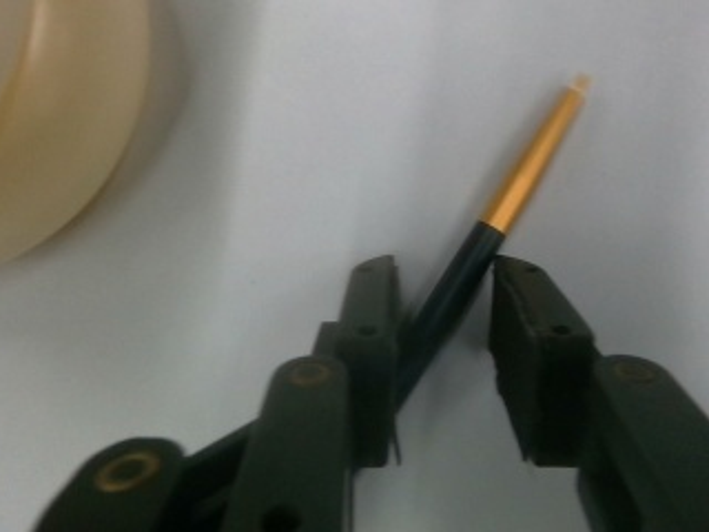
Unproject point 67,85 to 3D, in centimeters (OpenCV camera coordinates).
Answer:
(-5.0, -3.2, 8.9)

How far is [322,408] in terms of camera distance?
0.061 metres

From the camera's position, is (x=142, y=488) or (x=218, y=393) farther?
(x=218, y=393)

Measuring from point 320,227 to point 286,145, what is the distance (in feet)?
0.065

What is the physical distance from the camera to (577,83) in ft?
0.346

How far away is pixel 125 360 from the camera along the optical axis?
11.3 cm

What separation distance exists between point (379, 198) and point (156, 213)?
5.0 cm

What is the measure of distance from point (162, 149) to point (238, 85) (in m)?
0.022

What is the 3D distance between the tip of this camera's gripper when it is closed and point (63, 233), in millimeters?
86

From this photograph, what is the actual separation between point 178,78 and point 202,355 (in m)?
0.063

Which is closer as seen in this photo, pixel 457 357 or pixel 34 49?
pixel 34 49

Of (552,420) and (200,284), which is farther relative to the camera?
(200,284)

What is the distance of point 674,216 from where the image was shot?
10.4cm

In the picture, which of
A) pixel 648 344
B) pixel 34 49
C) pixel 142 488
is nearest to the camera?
pixel 142 488

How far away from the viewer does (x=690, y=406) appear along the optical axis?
0.188 feet

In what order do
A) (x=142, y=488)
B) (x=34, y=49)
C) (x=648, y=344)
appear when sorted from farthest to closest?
(x=648, y=344) > (x=34, y=49) > (x=142, y=488)

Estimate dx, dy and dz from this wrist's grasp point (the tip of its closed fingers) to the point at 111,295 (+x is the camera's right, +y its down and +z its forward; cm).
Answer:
(-7.4, -0.1, 0.1)

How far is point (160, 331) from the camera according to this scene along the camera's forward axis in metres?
0.112

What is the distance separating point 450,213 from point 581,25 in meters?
0.053

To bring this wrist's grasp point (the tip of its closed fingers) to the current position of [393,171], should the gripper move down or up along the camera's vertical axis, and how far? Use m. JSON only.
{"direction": "up", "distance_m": 0.029}

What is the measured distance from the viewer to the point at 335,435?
0.187 feet

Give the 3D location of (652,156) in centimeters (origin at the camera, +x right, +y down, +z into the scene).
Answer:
(6.9, -2.5, 10.4)

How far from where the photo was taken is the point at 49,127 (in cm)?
8.9

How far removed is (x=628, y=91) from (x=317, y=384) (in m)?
0.096

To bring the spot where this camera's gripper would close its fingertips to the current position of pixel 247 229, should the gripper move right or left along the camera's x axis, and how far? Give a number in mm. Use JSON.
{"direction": "left", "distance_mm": 44}

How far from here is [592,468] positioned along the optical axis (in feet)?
0.216

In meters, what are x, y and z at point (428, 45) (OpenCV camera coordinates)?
(0.017, -0.050, 0.108)
